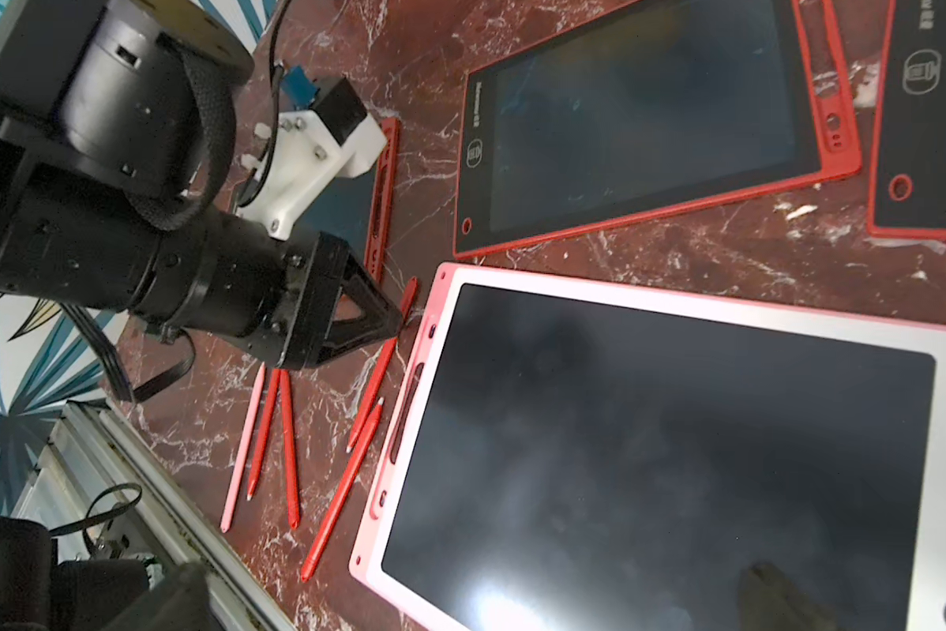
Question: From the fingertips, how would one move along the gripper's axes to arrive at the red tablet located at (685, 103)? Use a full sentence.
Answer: The three-part move needed to put the fingertips on the red tablet located at (685, 103) is 11.7 cm to the right, 4.0 cm up and 24.5 cm forward.

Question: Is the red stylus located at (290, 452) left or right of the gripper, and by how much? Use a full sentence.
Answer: Measured sideways from the fingers, the position of the red stylus located at (290, 452) is 13.1 cm to the left.

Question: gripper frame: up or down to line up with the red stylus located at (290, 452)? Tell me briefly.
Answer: Go down.

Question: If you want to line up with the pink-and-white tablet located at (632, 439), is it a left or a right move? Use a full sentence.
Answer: The side of the gripper that the pink-and-white tablet located at (632, 439) is on is the right.

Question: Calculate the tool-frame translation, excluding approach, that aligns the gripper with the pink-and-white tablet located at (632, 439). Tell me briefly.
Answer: Move 7.6 cm to the right and 8.7 cm down.

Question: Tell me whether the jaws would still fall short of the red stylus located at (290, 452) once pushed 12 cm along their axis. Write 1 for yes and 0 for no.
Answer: 1

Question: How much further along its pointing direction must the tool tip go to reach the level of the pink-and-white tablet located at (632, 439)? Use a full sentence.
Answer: The remaining forward travel before the fingers are even with the pink-and-white tablet located at (632, 439) is 13.5 cm.

